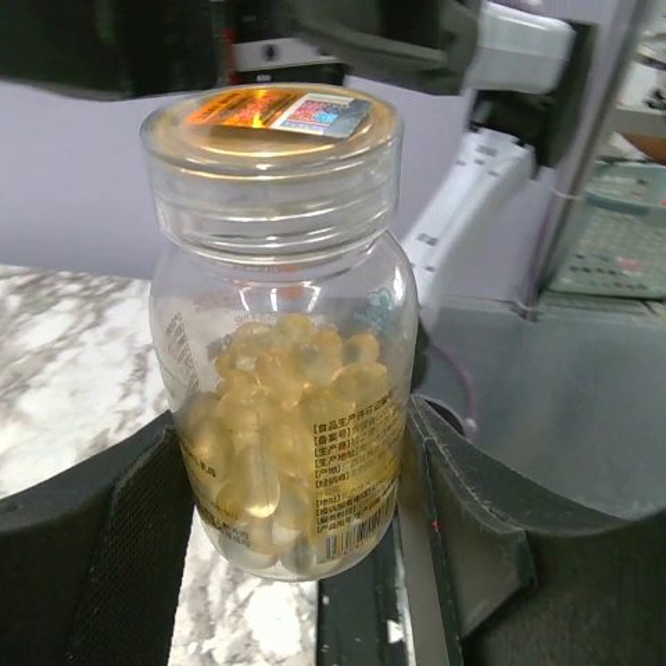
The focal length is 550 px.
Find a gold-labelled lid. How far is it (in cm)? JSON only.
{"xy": [285, 131], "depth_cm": 7.4}
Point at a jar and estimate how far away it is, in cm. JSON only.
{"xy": [285, 318], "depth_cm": 8.3}
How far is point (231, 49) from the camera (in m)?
0.196
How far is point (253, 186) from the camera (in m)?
0.070
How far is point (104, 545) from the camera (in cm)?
7.6
